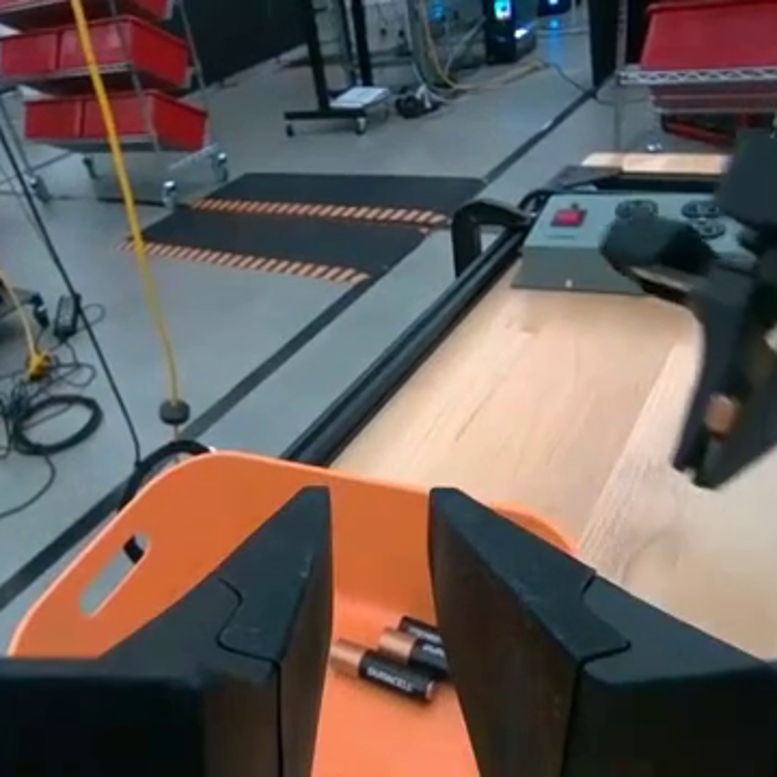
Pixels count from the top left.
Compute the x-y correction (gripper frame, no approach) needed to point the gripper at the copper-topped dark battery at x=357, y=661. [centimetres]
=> 0.3 centimetres to the right, 16.7 centimetres down
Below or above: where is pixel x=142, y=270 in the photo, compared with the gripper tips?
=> above
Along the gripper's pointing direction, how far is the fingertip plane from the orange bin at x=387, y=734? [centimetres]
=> 13.2 centimetres
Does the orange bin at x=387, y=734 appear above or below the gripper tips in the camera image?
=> below
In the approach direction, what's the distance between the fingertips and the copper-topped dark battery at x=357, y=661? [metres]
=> 0.162 metres
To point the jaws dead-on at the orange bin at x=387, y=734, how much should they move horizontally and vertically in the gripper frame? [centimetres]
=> 1.5 centimetres to the right, 18.0 centimetres down
